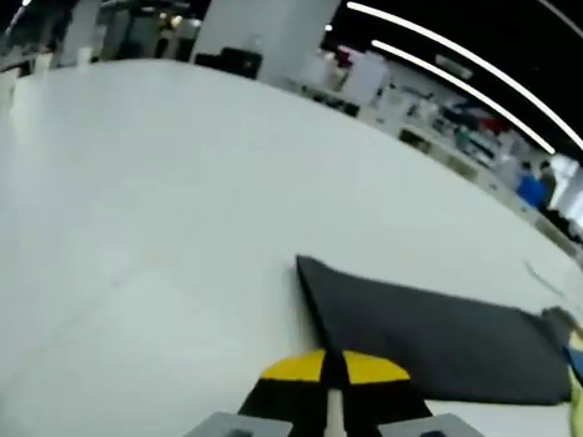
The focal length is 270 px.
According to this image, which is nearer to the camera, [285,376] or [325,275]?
[285,376]

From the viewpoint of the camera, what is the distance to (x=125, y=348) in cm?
10.2

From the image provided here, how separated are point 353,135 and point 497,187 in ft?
6.37

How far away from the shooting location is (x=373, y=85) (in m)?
1.99

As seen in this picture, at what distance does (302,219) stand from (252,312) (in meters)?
0.12

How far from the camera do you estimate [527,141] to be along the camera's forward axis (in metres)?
3.99

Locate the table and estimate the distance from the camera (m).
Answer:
(109, 235), 0.157 m

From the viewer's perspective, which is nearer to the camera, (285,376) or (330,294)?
(285,376)

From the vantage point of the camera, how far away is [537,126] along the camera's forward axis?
12.131 feet

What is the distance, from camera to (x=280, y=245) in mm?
206

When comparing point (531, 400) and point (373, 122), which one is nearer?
point (531, 400)

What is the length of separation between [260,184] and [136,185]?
0.13 metres

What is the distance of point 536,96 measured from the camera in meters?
2.90

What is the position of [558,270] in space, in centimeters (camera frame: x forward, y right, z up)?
(44.3, 73.4, -12.7)

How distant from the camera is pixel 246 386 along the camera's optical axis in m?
0.11

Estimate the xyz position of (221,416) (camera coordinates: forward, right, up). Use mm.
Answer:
(60, -23, -56)

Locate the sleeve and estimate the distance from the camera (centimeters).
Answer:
[446,345], 15.0 centimeters

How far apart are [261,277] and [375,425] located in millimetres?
126

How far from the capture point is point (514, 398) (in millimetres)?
113
